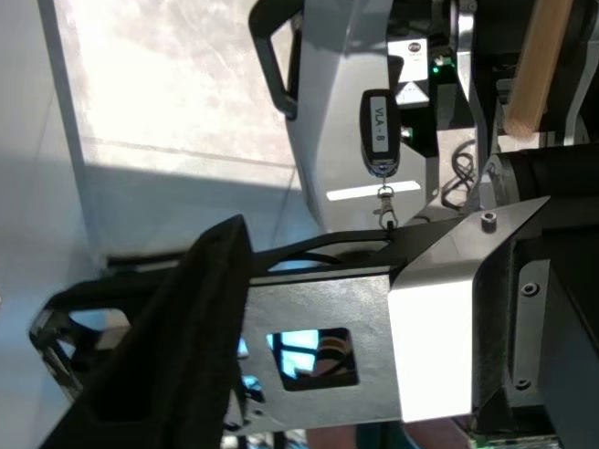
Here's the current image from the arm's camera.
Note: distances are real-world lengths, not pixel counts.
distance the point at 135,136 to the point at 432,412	833 mm.
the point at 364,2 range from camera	565 mm.
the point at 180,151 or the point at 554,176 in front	The point at 554,176.
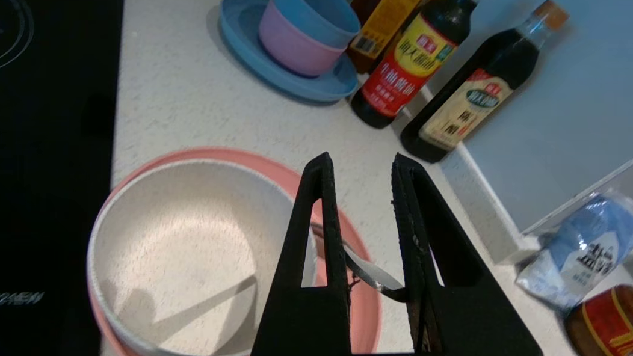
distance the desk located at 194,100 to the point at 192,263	174 mm.
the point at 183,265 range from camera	259 mm.
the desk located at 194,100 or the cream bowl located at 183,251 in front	The cream bowl.
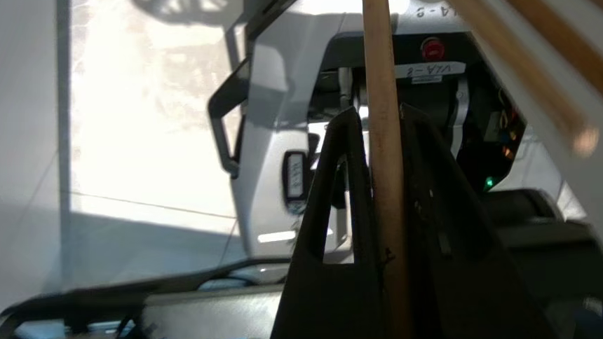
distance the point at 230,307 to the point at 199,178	721 mm.
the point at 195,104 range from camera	898 mm.
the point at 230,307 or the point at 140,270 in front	The point at 230,307.
